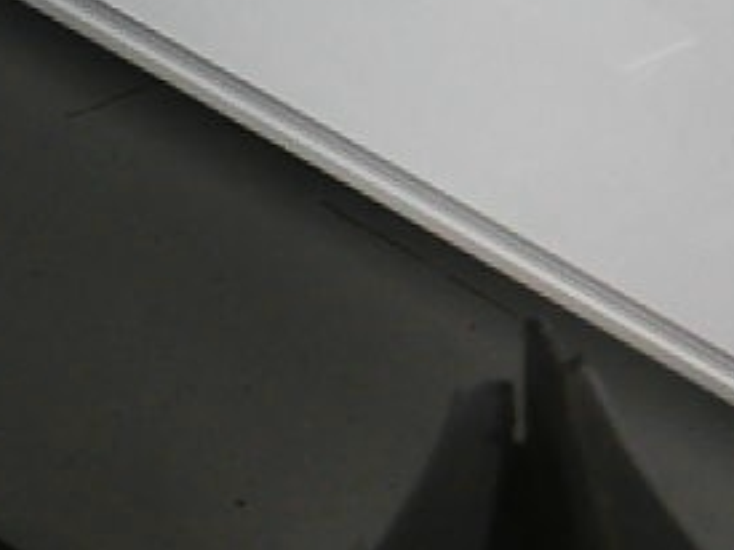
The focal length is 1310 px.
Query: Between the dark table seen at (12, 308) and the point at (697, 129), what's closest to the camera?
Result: That would be the point at (697, 129).
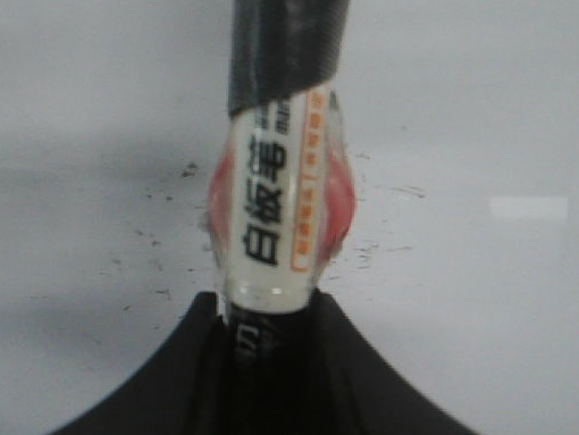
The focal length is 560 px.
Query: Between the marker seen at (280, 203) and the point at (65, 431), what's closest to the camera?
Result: That would be the point at (65, 431).
